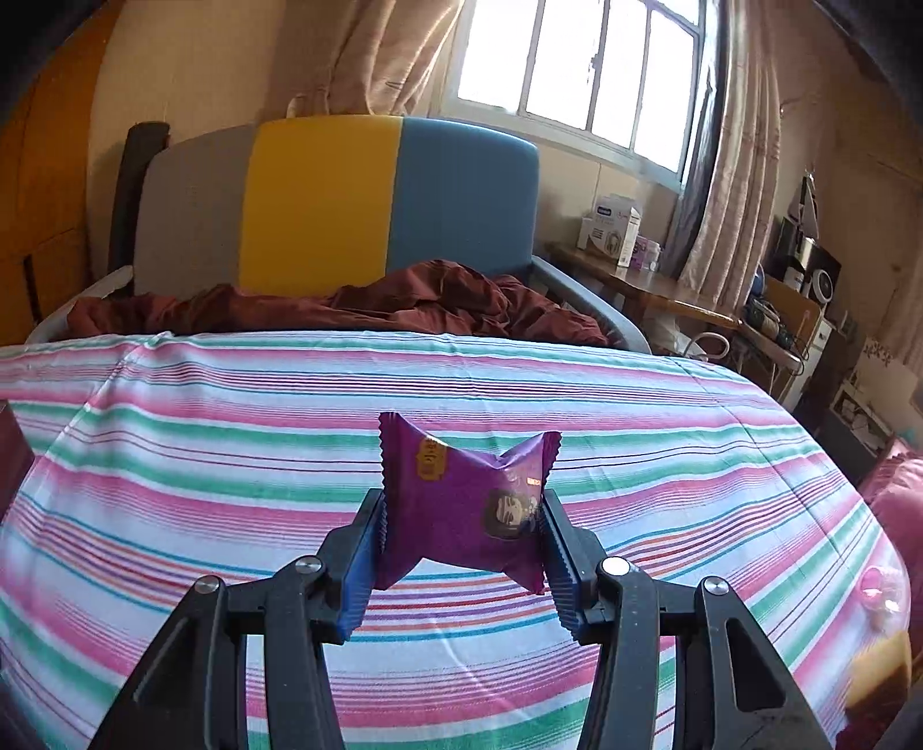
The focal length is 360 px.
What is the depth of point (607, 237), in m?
1.002
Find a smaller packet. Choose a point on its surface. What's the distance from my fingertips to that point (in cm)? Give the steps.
Where the fingertips would meet: at (462, 501), depth ≈ 12.9 cm
Smaller packet: at (456, 506), depth ≈ 9.9 cm
Forward = object depth - fingertip depth = 9.9 - 12.9 = -3.0 cm
Right of the fingertips ≈ -0.2 cm
Down from the fingertips ≈ -0.7 cm
Straight-line distance = √(forward² + right² + down²) = √((-3.0)² + (-0.2)² + (-0.7)²) = 3.1 cm
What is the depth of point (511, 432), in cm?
25.6
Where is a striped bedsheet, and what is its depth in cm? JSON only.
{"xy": [187, 459], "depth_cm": 17.1}
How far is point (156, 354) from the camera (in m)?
0.256
